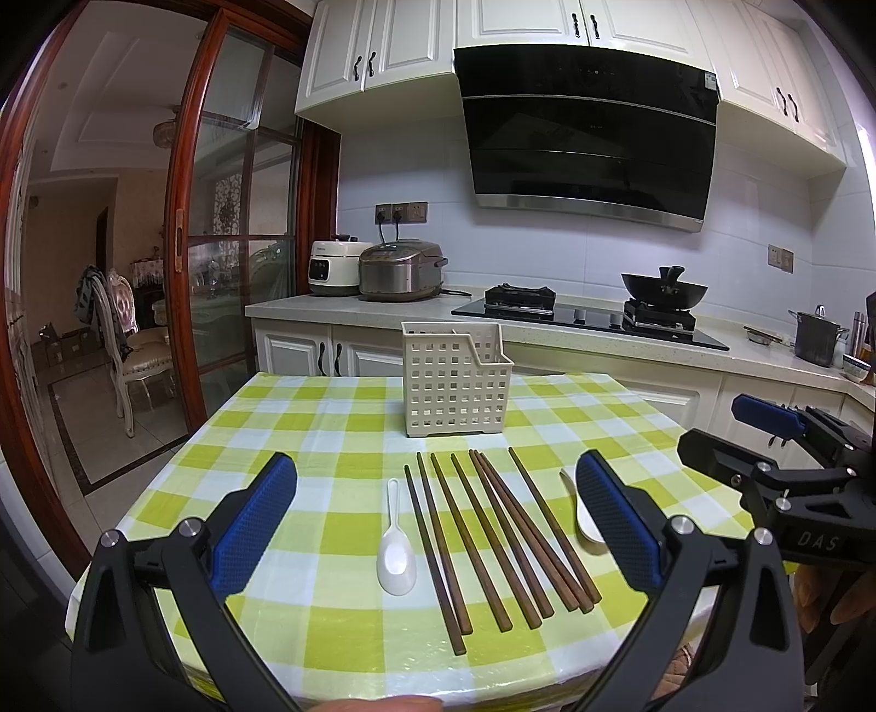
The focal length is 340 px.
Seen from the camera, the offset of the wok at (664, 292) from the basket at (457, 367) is 61.9 cm right, 20.1 cm up and 35.3 cm forward.
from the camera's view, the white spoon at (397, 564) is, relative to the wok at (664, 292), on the left.
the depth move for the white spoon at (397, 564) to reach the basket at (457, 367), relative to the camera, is farther
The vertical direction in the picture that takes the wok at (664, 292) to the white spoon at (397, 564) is down.
